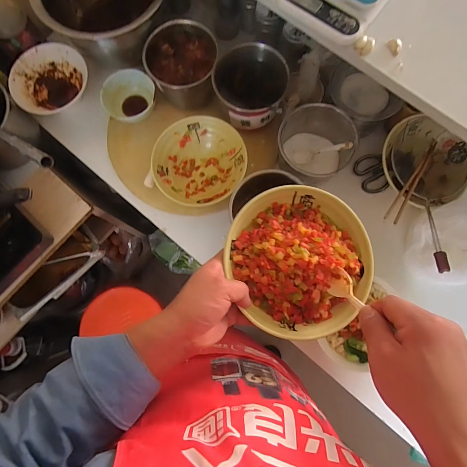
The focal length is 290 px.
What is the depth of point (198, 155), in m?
0.589
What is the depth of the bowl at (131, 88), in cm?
67.2
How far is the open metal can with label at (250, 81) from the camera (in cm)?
62.1
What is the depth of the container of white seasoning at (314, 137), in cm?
61.9
